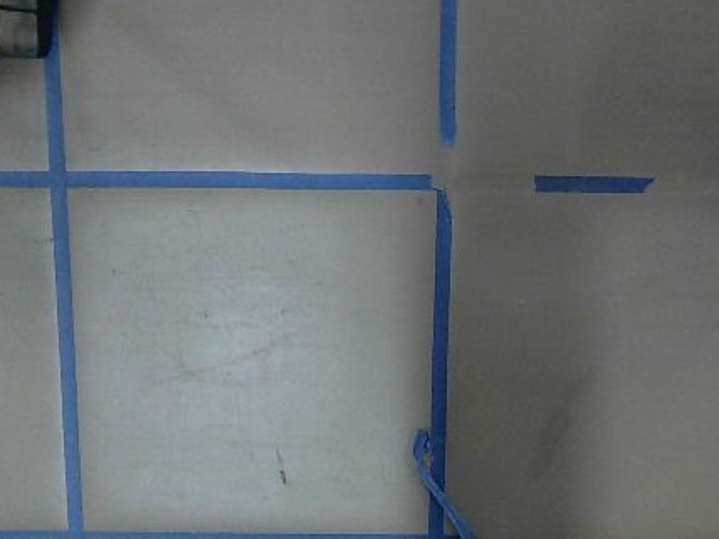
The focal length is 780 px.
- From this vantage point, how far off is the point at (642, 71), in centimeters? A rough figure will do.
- 47 centimeters
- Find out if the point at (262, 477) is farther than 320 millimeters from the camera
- yes
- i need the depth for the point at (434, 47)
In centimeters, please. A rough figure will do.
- 47 centimeters
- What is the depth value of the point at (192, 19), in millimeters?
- 472 millimeters
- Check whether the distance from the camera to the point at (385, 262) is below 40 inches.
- yes
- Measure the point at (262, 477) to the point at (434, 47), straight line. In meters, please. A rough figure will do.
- 0.30 meters
